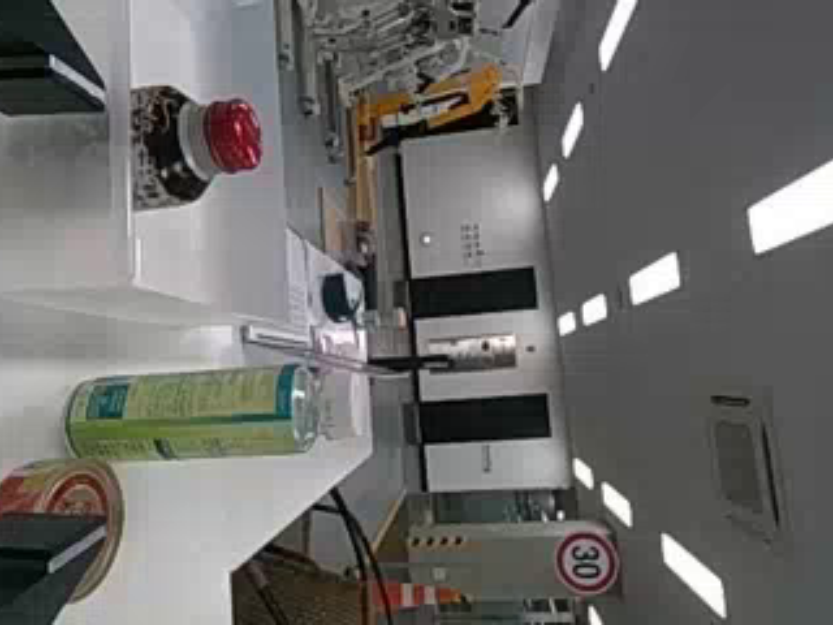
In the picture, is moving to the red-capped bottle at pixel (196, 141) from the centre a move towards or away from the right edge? away from
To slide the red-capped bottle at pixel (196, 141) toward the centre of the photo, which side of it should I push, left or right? left
